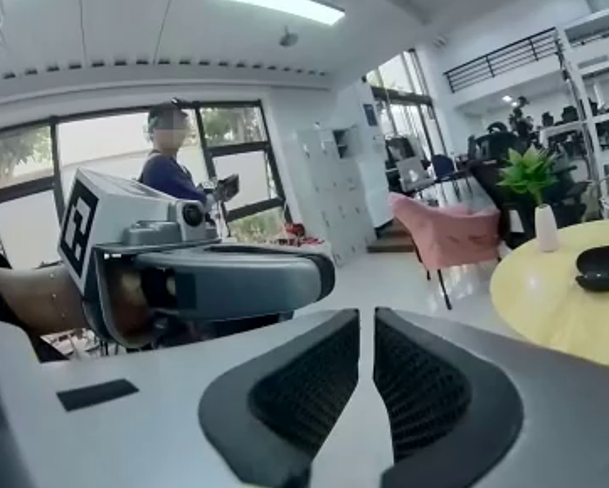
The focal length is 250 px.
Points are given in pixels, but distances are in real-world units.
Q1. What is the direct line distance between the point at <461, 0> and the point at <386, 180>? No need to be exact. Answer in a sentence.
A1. The 3D distance between the point at <461, 0> and the point at <386, 180> comes to 10 feet.

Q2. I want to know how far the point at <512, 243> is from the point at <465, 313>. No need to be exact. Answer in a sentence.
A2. Measured in 3D, the distance from the point at <512, 243> to the point at <465, 313> is 2 feet.

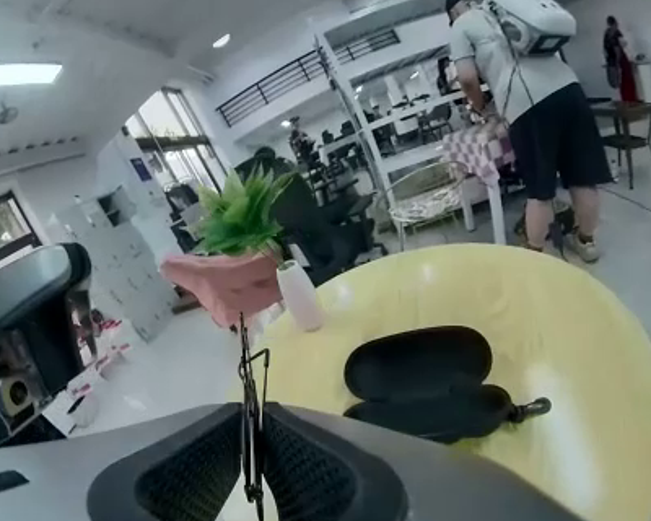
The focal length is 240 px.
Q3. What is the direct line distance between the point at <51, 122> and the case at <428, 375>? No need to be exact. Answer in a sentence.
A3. The 3D distance between the point at <51, 122> and the case at <428, 375> comes to 12 feet.

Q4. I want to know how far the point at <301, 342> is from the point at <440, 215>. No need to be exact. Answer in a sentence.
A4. Measured in 3D, the distance from the point at <301, 342> to the point at <440, 215> is 4 feet.

